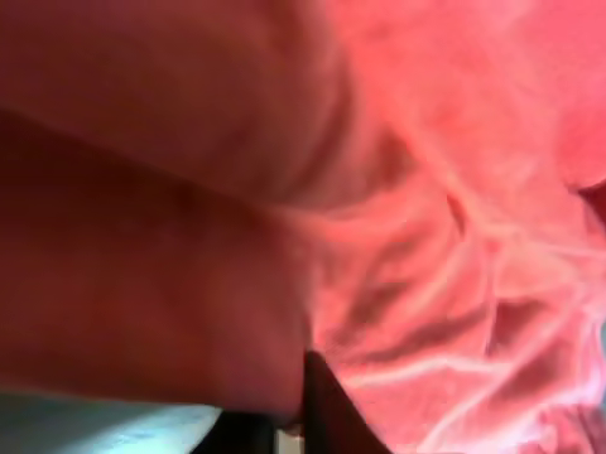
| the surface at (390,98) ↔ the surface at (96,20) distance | 0.069 m |
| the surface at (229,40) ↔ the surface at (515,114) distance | 0.099 m |
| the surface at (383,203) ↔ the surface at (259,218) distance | 0.037 m |
